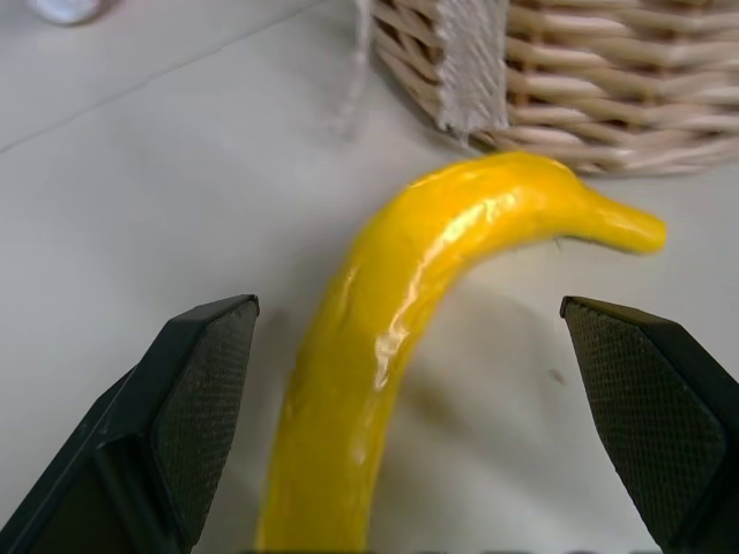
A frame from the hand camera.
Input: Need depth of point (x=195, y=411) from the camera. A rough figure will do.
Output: 7 centimetres.
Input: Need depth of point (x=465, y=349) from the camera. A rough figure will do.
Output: 12 centimetres.
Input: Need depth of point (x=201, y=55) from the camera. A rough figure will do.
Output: 21 centimetres.
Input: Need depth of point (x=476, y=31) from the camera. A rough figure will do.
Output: 12 centimetres.
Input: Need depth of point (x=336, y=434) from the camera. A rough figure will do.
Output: 9 centimetres.
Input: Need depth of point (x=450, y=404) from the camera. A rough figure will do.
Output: 12 centimetres.
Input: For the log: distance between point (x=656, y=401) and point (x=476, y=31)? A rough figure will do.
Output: 10 centimetres.
